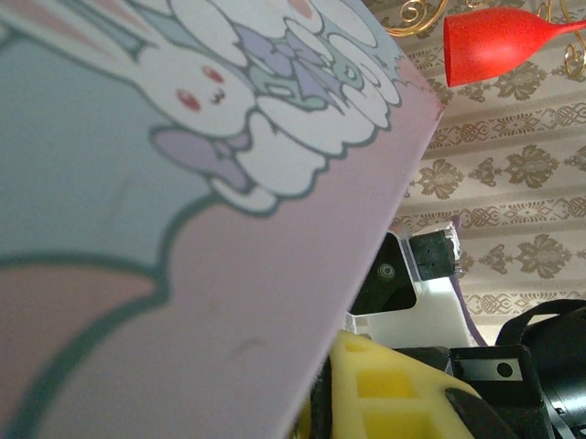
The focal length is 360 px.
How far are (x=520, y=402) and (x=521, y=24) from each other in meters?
0.41

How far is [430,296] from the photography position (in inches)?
7.03

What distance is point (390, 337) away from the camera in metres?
0.19

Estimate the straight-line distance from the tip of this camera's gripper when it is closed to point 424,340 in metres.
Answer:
0.11

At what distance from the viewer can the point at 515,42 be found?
0.40 metres

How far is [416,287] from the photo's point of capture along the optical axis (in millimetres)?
175

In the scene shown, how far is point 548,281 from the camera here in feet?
1.77

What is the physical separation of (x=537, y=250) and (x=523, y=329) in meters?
0.41

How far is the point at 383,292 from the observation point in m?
0.18

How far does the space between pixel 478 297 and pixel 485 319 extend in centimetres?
3.6

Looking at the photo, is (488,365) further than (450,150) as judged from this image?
No

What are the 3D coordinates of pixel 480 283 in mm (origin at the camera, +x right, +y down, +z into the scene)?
(298, 104, 574)

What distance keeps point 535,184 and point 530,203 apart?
0.03 metres

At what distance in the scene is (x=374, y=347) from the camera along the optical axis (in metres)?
0.08

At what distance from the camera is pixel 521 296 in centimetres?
55.3

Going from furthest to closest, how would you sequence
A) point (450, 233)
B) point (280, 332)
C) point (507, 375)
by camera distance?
point (450, 233), point (507, 375), point (280, 332)

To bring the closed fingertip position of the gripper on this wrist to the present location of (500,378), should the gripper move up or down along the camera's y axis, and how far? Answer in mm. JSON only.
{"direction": "down", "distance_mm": 34}

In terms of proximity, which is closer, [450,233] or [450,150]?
[450,233]

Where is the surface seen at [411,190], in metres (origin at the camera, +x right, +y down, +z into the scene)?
(0.200, -0.051, 0.617)

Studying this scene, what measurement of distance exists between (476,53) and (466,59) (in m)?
0.01

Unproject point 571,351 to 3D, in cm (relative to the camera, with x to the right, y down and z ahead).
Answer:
(15.1, 7.2, 19.3)

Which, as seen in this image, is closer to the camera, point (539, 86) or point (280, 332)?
point (280, 332)

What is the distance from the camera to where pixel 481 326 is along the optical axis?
22.52 inches

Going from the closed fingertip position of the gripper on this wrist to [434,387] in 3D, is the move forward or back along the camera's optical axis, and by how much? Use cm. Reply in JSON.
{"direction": "back", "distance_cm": 3.0}

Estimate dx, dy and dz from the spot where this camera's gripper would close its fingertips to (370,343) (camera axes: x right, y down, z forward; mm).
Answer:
(16, -5, -10)

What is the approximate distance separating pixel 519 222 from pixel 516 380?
485 millimetres

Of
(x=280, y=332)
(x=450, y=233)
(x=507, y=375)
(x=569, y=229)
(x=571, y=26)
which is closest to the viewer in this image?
(x=280, y=332)
